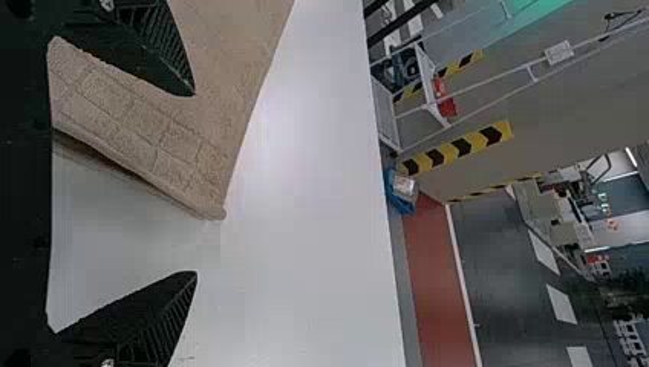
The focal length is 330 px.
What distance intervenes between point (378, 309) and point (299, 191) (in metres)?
0.17

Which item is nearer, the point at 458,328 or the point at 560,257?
the point at 458,328

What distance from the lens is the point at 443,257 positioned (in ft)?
8.56

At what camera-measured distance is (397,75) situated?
109.45 inches

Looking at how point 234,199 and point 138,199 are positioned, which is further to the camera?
point 234,199

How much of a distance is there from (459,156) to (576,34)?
93.6 centimetres

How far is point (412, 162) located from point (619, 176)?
11.83 m

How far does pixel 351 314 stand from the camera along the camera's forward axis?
0.34 metres

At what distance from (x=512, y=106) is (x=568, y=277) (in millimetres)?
7875

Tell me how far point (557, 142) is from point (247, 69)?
7.741ft

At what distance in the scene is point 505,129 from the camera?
201.1 centimetres

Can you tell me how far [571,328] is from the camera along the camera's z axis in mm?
5951

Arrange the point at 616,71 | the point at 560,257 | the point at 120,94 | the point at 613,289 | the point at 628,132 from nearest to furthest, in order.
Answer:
the point at 120,94
the point at 616,71
the point at 628,132
the point at 560,257
the point at 613,289

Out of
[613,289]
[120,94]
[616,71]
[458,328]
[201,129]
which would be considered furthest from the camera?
[613,289]

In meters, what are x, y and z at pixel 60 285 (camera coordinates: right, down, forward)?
(-0.146, 0.056, 0.178)

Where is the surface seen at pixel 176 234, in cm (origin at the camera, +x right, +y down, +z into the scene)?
(-10.9, 3.8, 23.6)

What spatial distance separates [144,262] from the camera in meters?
0.21

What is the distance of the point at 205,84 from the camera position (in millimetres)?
291

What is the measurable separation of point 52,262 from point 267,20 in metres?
0.33

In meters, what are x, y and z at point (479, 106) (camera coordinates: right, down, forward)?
(0.982, -0.496, 2.160)

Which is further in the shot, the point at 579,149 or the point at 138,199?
the point at 579,149

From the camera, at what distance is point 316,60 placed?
0.47 metres

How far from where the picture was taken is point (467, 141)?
2.15 meters
